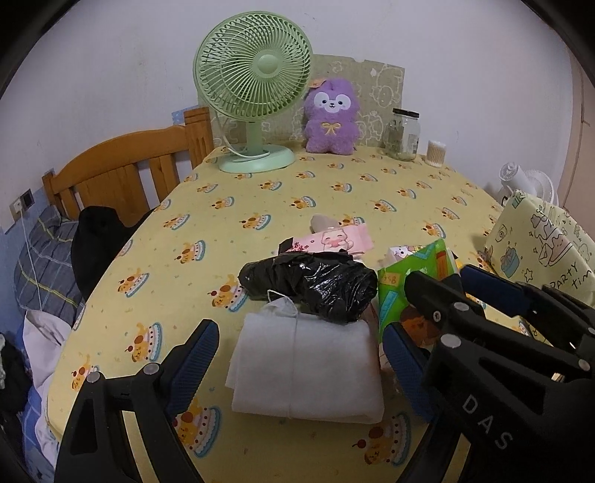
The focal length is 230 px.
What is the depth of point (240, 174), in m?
0.413
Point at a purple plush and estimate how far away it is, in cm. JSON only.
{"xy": [331, 106], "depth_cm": 45.9}
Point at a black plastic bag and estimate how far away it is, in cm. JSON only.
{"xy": [337, 287], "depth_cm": 14.4}
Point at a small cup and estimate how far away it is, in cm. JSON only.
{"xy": [437, 149], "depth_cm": 48.9}
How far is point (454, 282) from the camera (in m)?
0.100
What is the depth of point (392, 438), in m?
0.098
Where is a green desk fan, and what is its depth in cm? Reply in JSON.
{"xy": [238, 76], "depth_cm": 25.7}
